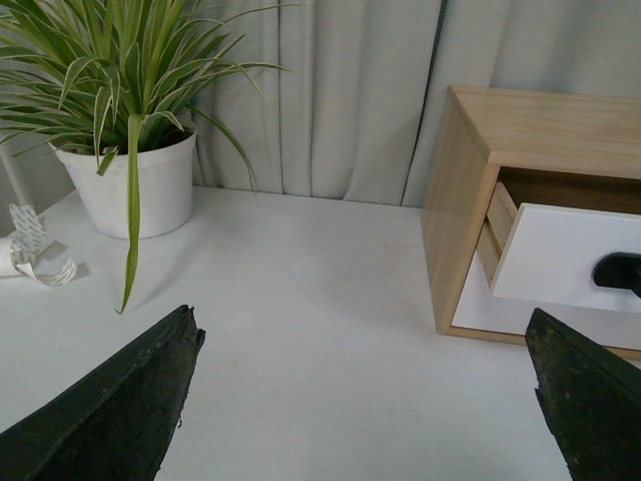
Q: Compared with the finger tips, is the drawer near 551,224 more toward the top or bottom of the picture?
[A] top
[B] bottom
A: A
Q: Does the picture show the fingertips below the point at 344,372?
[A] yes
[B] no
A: B
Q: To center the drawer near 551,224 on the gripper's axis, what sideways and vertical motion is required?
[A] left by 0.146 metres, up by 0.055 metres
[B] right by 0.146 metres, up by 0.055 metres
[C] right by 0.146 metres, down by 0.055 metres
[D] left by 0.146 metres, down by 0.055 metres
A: C
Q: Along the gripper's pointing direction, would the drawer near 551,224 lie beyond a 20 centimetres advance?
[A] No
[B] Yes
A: A
